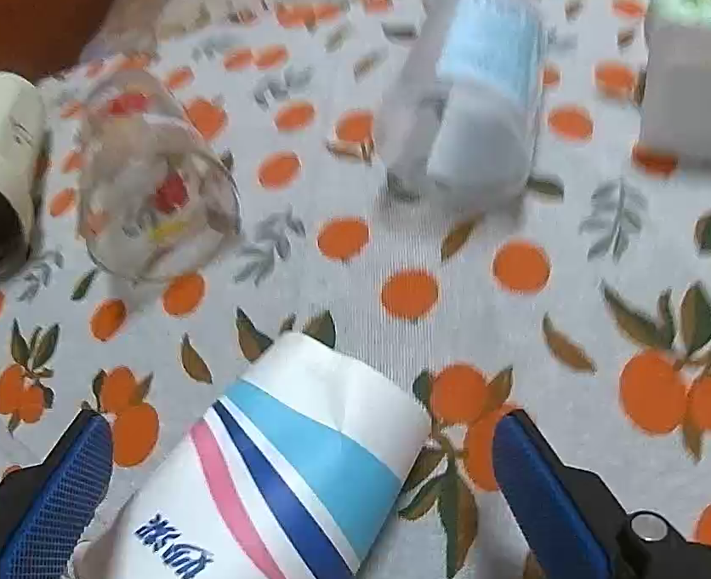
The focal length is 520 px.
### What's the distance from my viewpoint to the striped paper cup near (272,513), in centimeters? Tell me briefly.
The striped paper cup near (272,513) has a depth from the camera of 10.8 cm.

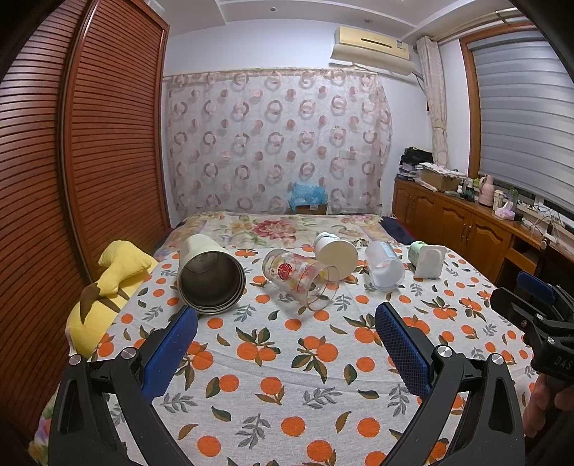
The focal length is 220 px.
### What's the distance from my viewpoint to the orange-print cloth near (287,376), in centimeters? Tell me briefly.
The orange-print cloth near (287,376) has a depth from the camera of 19.6 cm.

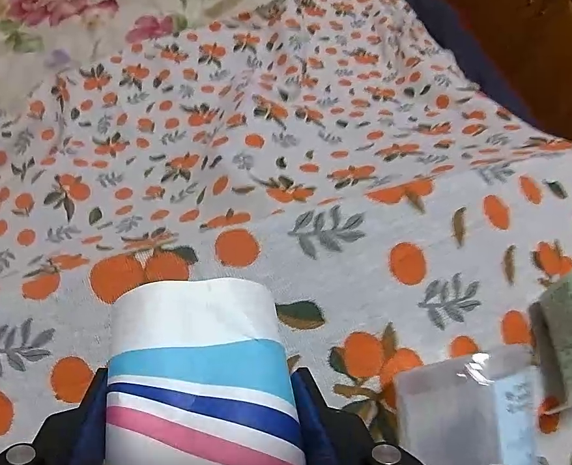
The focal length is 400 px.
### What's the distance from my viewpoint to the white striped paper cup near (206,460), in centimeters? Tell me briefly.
The white striped paper cup near (206,460) has a depth from the camera of 7.7 cm.

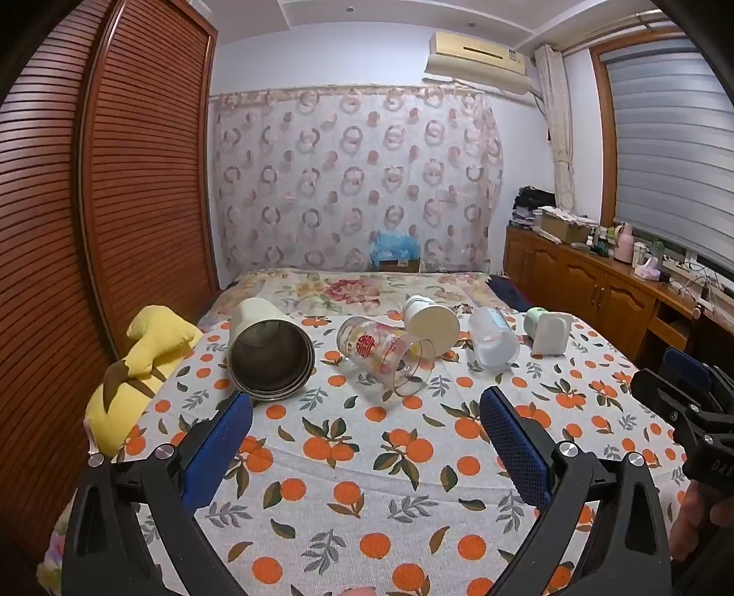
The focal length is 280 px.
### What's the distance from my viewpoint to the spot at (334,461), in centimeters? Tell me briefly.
The spot at (334,461) has a depth from the camera of 21.3 cm.

